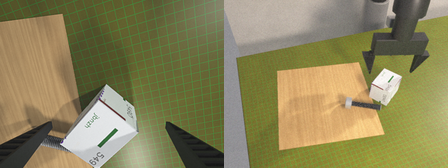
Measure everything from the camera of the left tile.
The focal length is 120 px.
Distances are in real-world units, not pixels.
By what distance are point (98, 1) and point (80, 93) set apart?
0.115 meters

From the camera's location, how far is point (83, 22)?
139 millimetres

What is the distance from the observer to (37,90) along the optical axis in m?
0.169

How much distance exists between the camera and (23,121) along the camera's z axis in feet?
0.612

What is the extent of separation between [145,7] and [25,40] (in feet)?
0.505

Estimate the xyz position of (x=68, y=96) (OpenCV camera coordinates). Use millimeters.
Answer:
(-61, 18, 167)

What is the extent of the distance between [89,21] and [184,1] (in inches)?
4.27

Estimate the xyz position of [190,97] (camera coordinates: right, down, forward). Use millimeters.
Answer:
(107, 18, 152)

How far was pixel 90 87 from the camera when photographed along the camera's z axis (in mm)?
161

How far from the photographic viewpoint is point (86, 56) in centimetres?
15.0

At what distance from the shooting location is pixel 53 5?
0.137 m

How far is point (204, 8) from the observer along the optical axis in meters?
0.123

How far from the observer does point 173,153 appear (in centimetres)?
17.9

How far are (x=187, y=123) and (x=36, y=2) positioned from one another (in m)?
0.251

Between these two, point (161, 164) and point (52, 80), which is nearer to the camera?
point (52, 80)

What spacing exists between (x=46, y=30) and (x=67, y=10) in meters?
0.036

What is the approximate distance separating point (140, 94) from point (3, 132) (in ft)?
0.749

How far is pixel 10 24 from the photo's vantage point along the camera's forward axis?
148 millimetres

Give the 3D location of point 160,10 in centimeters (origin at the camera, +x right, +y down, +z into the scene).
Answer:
(5.5, -8.4, 12.8)
